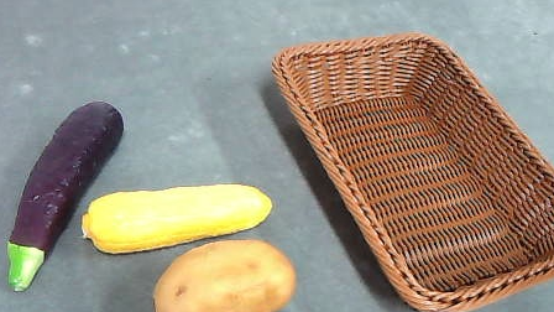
The length of the corn is what? Use inches. Tell me briefly.
About 5.3 in.
Looking at the corn, how wide is it? Use inches. Tell me briefly.
roughly 1.7 in
How far back from the lens is the basket? Use inches. Tell me briefly.
Looks like 20.8 in.
From where this photo was taken, how far away is the potato? Use inches. Tell me briefly.
The depth is 14.0 in.
Compute the depth of the corn in camera coordinates. Use inches. Tell me briefly.
The corn sits about 15.9 in away.
